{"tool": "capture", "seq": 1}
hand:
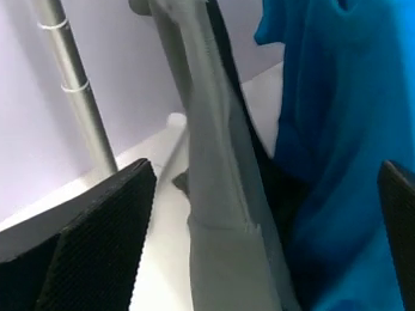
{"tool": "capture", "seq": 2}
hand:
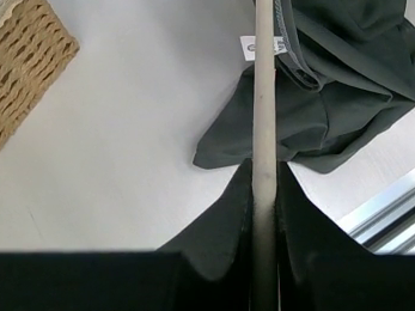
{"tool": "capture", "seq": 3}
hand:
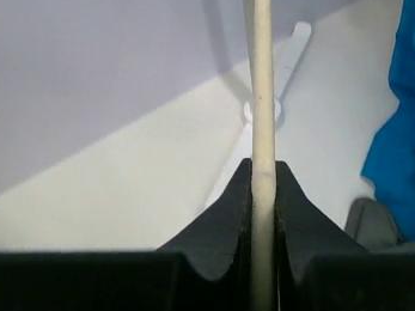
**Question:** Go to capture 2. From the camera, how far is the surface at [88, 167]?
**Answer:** It's about 17.9 inches away.

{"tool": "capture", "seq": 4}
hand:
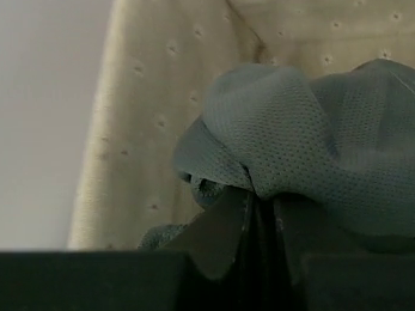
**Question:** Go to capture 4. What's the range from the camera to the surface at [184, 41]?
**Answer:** Somewhere near 11.4 inches.

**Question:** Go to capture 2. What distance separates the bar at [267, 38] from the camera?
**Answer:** 6.2 inches.

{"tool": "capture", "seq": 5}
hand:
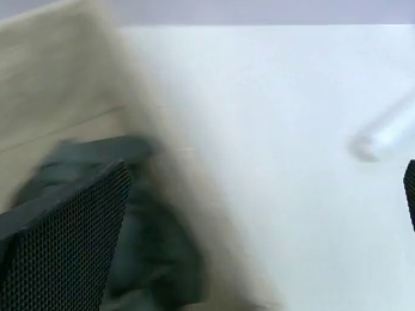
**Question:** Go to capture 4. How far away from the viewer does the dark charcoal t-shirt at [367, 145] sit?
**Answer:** Depth: 5.0 inches.

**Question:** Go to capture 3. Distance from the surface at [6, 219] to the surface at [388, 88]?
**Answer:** Straight line: 22.8 inches.

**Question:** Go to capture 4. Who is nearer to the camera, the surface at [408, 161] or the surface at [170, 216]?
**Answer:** The surface at [408, 161], by the look of it.

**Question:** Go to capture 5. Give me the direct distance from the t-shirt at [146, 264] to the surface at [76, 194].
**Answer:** It comes to 12.5 inches.

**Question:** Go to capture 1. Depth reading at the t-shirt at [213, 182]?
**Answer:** About 7.9 inches from the camera.

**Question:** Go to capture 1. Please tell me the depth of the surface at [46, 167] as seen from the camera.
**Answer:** The camera is 25.2 inches from the surface at [46, 167].

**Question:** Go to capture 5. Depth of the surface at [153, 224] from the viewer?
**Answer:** Maybe 17.3 inches.

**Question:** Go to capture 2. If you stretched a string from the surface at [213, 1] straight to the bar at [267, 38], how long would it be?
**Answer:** Around 13.6 inches, point to point.

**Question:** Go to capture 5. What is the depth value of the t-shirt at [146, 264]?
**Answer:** Roughly 16.7 inches from the viewpoint.

